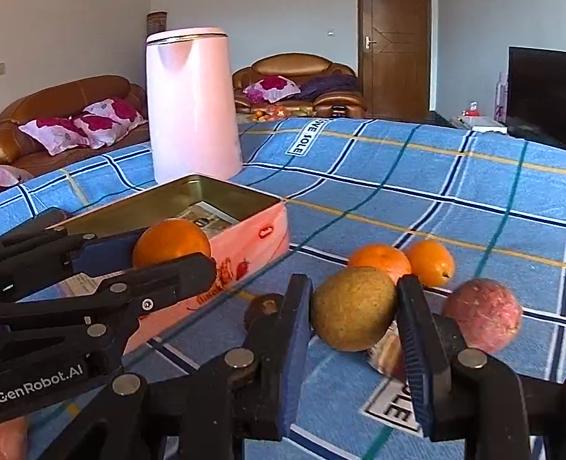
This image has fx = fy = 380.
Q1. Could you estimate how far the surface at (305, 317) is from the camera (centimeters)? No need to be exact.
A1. The surface at (305, 317) sits about 11 centimeters away.

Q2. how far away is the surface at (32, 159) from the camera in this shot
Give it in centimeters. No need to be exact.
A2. Estimated at 199 centimeters.

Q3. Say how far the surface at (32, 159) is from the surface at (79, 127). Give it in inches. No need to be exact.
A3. ~19 inches

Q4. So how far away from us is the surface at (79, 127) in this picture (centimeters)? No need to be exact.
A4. The depth is 235 centimeters.

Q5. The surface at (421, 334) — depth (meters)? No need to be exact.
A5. Roughly 0.09 meters from the viewpoint.

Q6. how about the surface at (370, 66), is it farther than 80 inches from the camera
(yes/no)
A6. Yes.

